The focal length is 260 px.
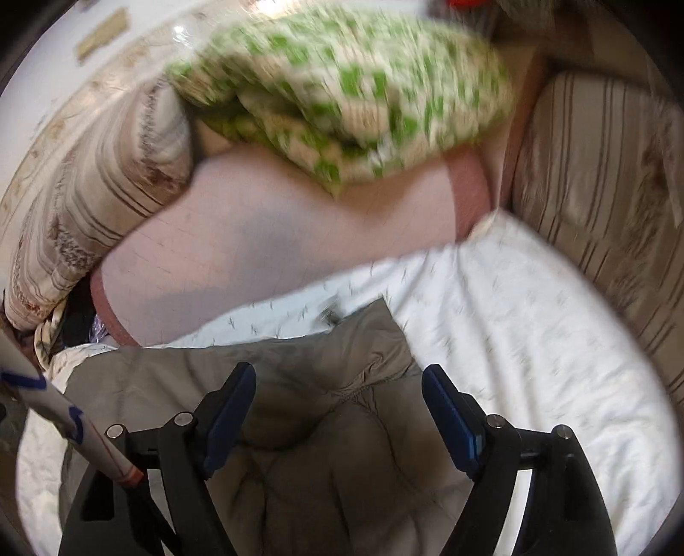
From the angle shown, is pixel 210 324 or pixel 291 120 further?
pixel 210 324

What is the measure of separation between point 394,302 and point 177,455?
31.0cm

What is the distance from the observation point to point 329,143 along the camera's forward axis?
10.73 inches

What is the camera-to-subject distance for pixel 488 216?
1.279 ft

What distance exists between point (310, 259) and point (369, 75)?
0.259 metres

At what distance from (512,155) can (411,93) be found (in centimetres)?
27.6

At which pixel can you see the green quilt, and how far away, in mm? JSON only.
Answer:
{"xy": [342, 90], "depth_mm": 186}

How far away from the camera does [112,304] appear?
1.169 ft

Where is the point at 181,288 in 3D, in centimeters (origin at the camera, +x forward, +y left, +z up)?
(36.3, 24.8, 1.1)

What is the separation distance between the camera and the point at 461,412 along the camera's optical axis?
0.077 meters

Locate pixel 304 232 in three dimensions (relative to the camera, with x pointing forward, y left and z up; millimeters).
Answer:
(356, 46, 88)

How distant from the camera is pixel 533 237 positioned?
348mm

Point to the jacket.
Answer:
[325,428]

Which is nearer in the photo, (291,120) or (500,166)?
(291,120)

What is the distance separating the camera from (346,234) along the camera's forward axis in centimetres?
36.6

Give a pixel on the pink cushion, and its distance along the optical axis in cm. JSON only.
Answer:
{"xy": [265, 240], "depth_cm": 35.5}

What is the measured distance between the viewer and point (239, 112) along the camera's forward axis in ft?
1.238

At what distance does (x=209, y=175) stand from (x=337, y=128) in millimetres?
245

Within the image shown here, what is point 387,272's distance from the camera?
14.91 inches

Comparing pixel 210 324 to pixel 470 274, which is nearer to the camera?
pixel 470 274
